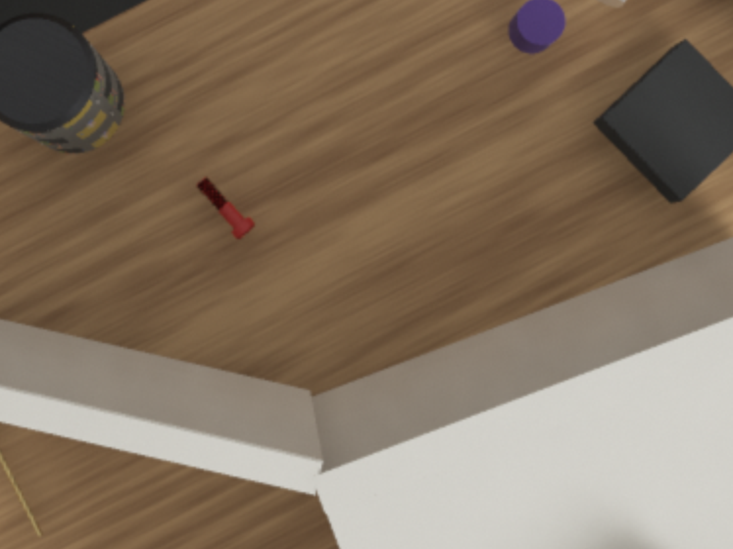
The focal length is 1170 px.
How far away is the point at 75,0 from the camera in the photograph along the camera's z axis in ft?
5.343

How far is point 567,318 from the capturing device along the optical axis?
2.183ft

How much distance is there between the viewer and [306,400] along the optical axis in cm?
67.6

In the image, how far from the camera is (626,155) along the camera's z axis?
75.8 centimetres

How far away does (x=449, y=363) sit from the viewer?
659 mm

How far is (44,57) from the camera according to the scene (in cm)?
61.7

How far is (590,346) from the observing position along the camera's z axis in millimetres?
536

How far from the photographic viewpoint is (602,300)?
686 millimetres

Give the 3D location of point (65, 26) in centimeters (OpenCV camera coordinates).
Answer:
(-16.4, -13.5, 61.9)
